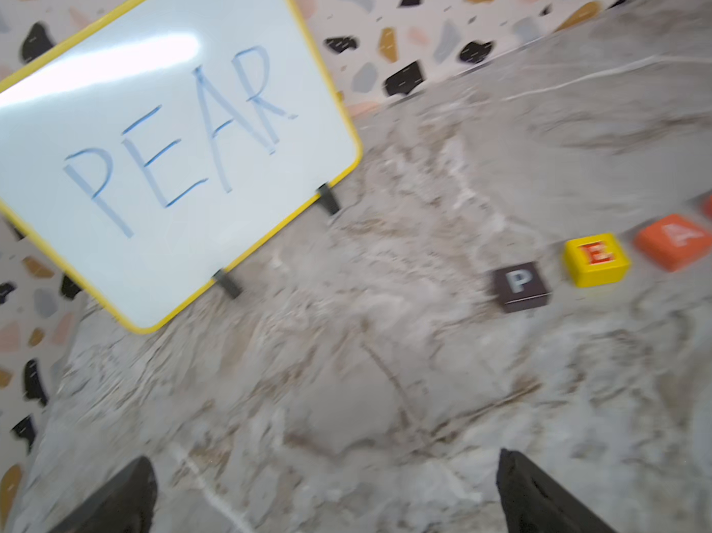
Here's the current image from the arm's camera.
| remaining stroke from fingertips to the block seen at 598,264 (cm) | 15.4 |
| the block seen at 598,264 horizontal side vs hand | right |
